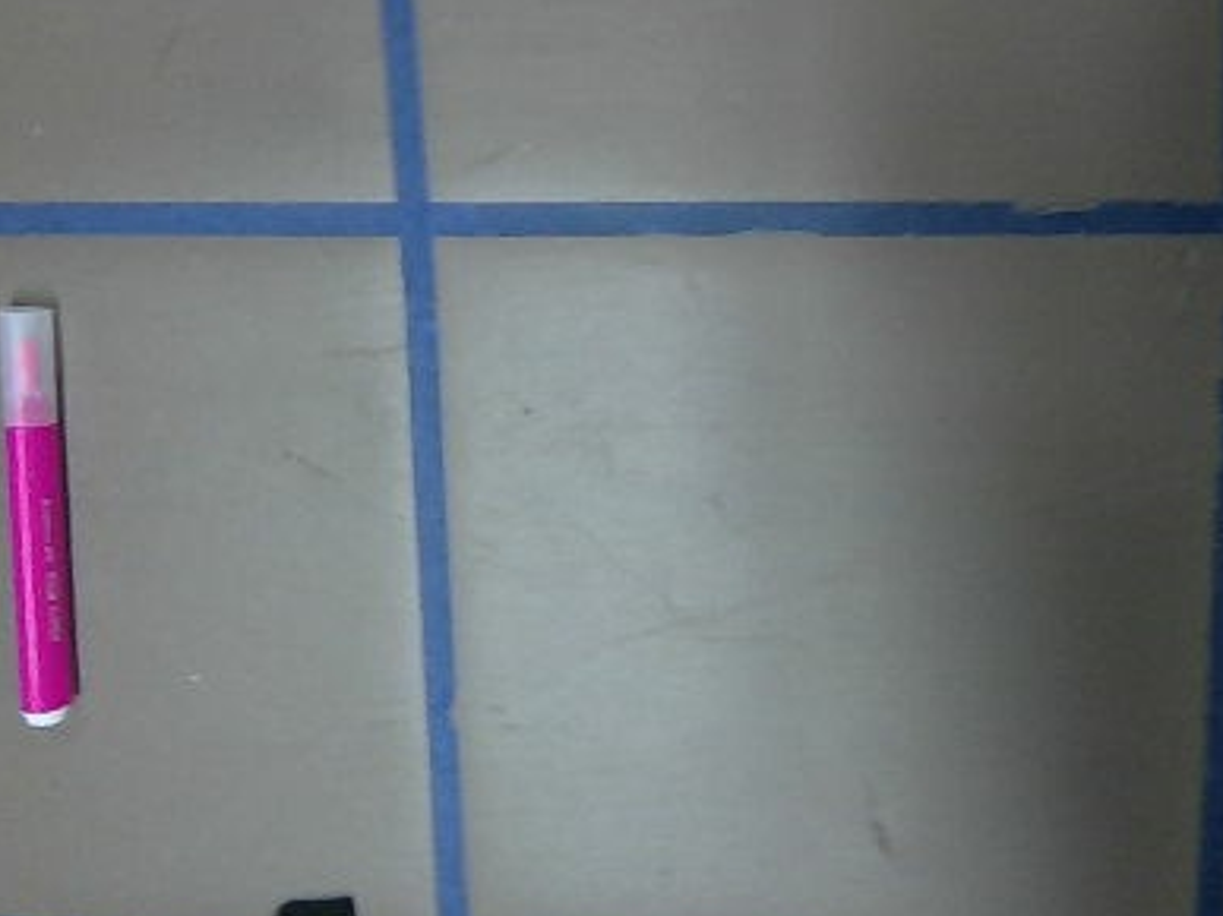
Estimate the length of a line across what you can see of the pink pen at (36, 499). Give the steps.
True size ~ 13.4 cm
Edges: (25, 307), (50, 726)
Size in the image = sqrt((50 - 25)**2 + (726 - 307)**2) = 420 px
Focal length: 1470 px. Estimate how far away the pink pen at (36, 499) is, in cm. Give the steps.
Distance = focal length * true size / size in the image = 1470 * 13.4 / 420 = 46.9 cm
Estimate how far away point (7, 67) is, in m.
0.438
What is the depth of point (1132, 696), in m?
0.450
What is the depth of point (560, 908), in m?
0.478
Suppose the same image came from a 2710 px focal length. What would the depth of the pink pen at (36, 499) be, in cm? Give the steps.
Distance = focal length * true size / size in the image = 2710 * 13.4 / 420 = 86.5 cm
